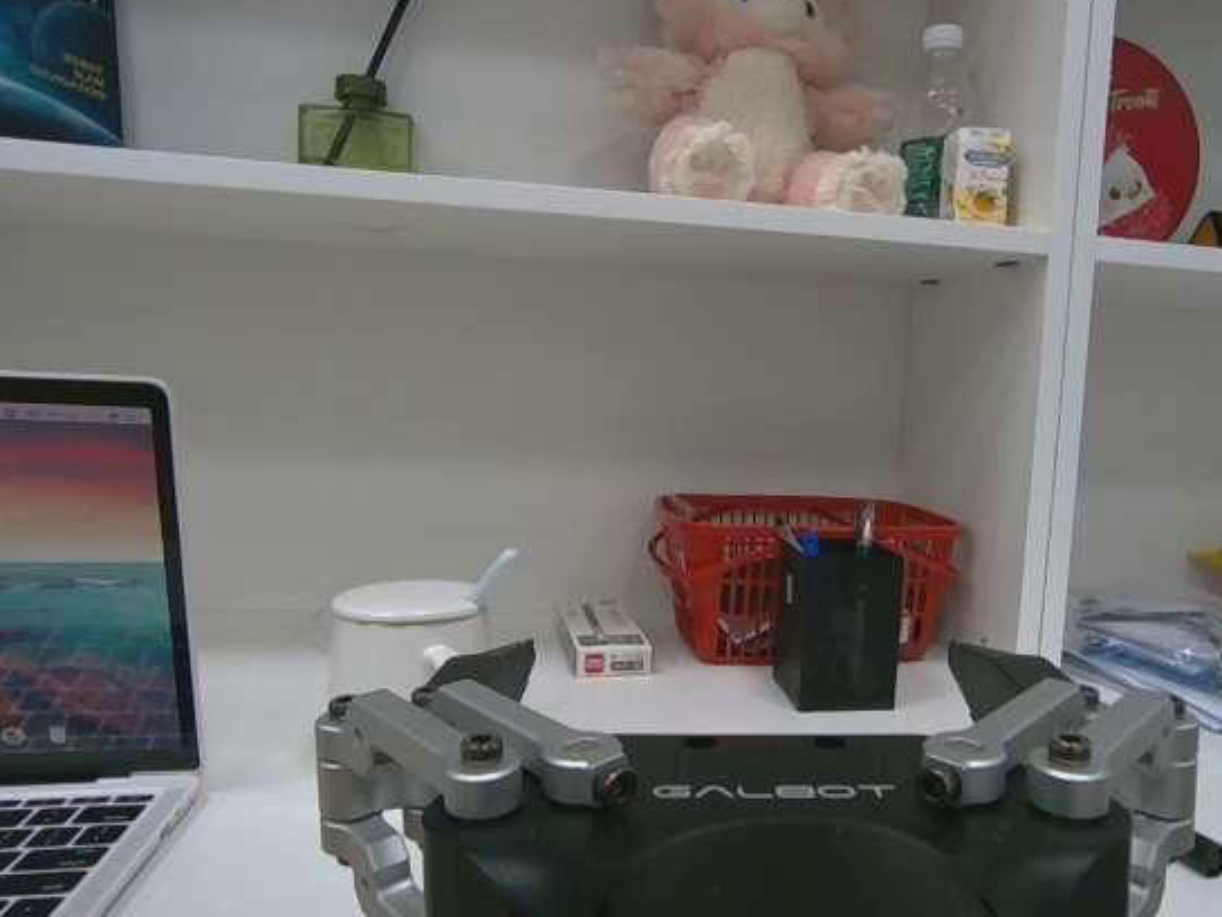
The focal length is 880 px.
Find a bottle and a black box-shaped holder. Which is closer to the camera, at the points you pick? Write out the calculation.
Bottle: at (380, 135), depth ≈ 72.7 cm
Black box-shaped holder: at (837, 635), depth ≈ 60.4 cm
Compare the depths: 60.4 < 72.7
Closer: black box-shaped holder
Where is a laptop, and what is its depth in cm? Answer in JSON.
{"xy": [95, 714], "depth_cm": 42.5}
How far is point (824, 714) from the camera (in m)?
0.604
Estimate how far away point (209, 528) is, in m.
0.769
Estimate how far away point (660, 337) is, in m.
0.827
